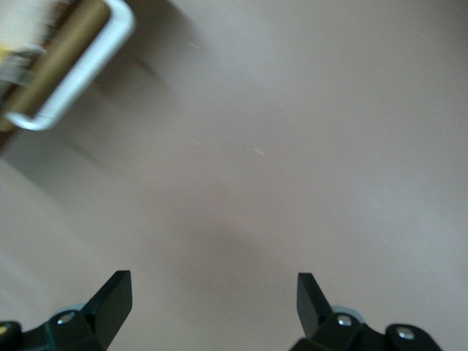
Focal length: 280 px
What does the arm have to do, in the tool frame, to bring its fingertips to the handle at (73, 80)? Left: 15.8cm, up: 14.4cm, forward: 14.9cm.
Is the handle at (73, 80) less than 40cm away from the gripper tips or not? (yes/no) Yes.
